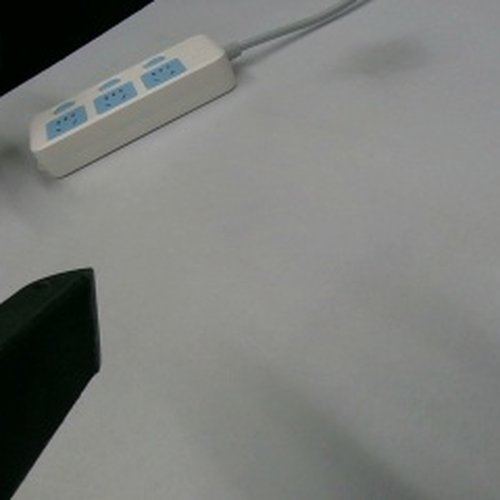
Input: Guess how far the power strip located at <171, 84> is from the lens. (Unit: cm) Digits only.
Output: 33.1
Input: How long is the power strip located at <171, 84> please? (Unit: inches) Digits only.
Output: 6.2
